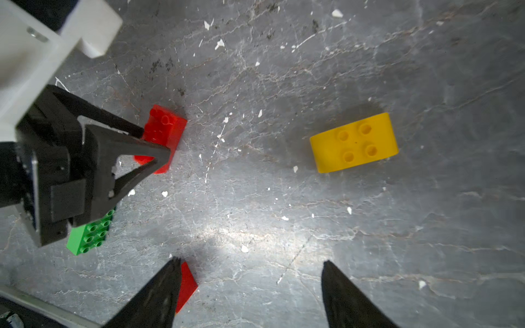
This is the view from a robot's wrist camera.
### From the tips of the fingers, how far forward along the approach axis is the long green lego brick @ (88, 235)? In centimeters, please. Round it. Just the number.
10

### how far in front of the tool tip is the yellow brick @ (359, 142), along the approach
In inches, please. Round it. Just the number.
3

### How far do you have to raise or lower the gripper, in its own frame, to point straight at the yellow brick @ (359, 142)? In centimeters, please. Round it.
4 up

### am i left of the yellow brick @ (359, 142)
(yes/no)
yes

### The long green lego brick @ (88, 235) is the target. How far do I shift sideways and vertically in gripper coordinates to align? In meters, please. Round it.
0.21 to the left, then 0.09 down

